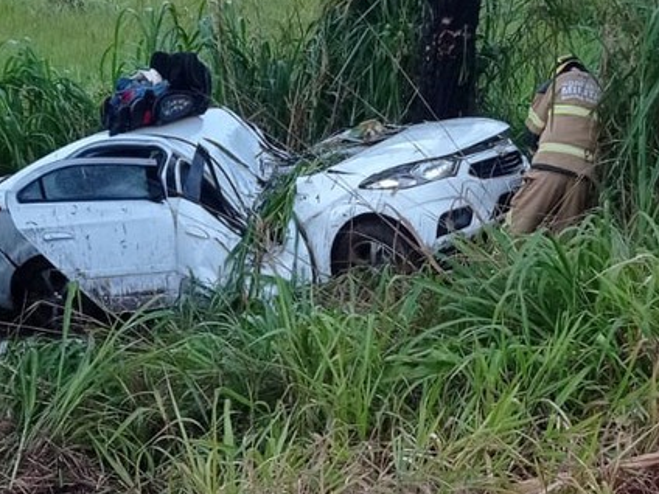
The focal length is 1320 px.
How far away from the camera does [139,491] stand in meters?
4.89

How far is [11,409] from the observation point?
5.30 metres

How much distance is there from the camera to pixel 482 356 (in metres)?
4.65

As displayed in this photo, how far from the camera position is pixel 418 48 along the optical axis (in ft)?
28.9

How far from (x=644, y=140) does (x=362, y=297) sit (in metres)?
1.41

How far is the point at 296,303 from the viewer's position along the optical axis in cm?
577

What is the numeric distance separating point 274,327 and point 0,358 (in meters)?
1.22

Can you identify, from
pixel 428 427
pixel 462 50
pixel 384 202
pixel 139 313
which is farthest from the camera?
pixel 462 50

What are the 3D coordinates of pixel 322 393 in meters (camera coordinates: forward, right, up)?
(4.79, -0.03, -0.53)

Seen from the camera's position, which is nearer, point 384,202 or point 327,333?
point 327,333

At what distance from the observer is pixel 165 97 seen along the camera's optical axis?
7847 millimetres

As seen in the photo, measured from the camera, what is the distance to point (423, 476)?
166 inches

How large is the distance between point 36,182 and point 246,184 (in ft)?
3.88

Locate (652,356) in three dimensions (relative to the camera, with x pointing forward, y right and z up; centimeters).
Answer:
(454, 112, -38)

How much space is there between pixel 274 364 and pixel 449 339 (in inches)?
27.0

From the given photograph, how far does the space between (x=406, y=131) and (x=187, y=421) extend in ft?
11.0

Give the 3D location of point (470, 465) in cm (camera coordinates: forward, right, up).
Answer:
(427, 46, -71)

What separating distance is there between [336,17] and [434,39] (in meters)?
0.96

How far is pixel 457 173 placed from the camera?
7266 mm

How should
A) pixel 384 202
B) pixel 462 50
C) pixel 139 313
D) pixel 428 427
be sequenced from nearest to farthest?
pixel 428 427
pixel 139 313
pixel 384 202
pixel 462 50

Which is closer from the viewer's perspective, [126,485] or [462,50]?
[126,485]

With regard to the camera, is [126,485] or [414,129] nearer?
[126,485]

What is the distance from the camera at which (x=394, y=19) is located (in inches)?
357
